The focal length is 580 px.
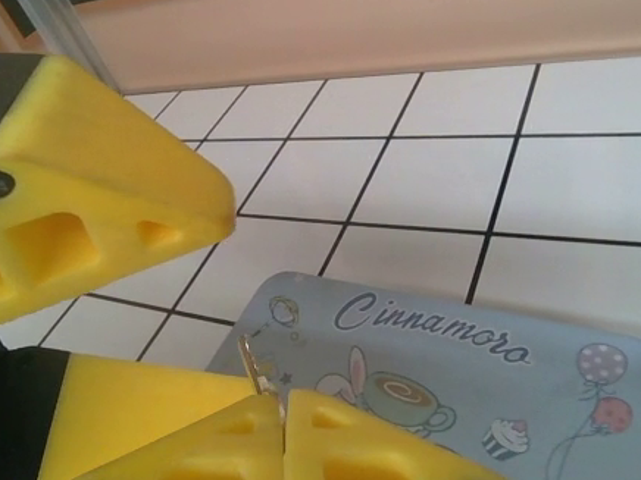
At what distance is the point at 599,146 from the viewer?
401 millimetres

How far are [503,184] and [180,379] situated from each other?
31.5 cm

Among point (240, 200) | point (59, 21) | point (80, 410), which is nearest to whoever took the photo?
point (80, 410)

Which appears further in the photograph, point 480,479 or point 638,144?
point 638,144

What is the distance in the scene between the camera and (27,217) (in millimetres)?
72

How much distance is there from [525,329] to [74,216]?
0.623 feet

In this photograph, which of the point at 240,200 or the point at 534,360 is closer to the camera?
the point at 534,360

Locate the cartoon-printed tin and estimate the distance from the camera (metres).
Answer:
[493,369], 0.224 metres

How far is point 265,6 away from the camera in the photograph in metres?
0.59

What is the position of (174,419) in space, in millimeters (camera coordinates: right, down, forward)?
(-34, 41, 134)

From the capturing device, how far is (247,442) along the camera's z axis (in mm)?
75

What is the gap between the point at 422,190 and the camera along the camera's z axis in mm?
423

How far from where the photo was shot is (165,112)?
2.144 ft

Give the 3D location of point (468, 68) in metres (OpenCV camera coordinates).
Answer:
(0.131, -0.154, 0.523)

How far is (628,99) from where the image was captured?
0.42 meters

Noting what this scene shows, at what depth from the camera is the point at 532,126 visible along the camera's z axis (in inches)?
17.20

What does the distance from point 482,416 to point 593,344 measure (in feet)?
0.16

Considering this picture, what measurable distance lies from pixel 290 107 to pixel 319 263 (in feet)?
0.73

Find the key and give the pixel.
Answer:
[252, 367]
